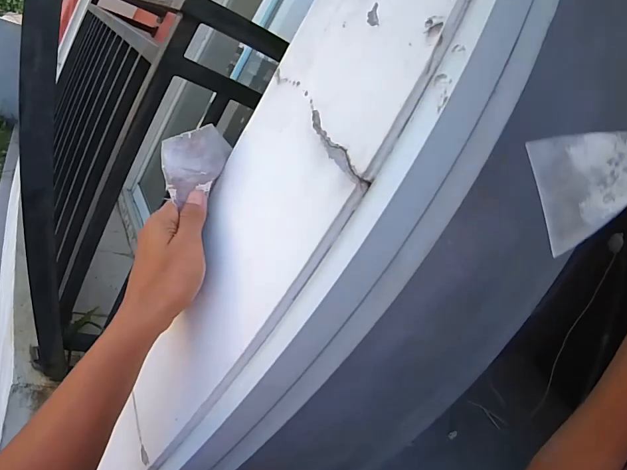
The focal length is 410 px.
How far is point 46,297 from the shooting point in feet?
2.190

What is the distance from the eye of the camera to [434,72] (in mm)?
241

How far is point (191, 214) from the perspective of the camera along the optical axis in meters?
0.348

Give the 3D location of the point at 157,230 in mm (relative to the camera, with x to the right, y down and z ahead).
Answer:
(-129, -3, 324)

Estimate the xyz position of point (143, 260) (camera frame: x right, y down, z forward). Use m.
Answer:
(-0.136, 0.022, 0.311)

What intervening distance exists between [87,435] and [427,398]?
53.8cm

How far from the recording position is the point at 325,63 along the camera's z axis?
30.8 centimetres

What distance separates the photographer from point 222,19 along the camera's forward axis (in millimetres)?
599

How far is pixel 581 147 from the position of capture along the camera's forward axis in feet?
0.664

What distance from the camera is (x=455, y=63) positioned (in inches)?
9.14

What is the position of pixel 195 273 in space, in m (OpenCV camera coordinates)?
(-0.094, 0.031, 0.318)

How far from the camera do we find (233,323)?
323 millimetres

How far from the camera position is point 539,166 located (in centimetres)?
22.1

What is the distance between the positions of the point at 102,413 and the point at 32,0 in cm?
52.3
